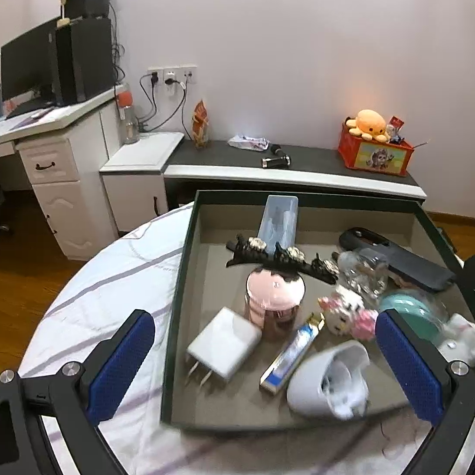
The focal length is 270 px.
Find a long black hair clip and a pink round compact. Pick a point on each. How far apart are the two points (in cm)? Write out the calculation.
Long black hair clip: pixel (248, 251), depth ≈ 21.2 cm
Pink round compact: pixel (274, 296), depth ≈ 19.4 cm
Offset across the image ≈ 3.8 cm
Depth offset = 21.2 - 19.4 = 1.8 cm
Distance = sqrt(offset across the image^2 + depth offset^2) = sqrt(3.8^2 + 1.8^2) = 4.2 cm
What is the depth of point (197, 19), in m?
0.888
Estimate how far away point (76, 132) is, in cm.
76.2
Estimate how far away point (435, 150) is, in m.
1.306
